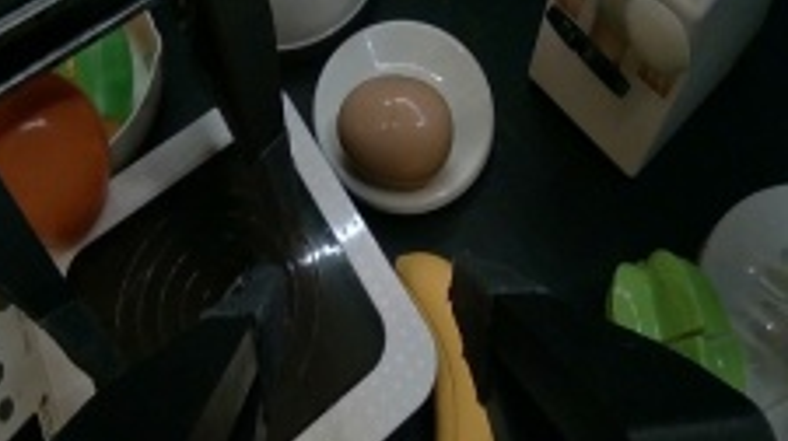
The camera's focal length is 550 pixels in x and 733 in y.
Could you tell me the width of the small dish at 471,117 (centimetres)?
8.7 centimetres
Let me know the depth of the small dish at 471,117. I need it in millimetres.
274 millimetres
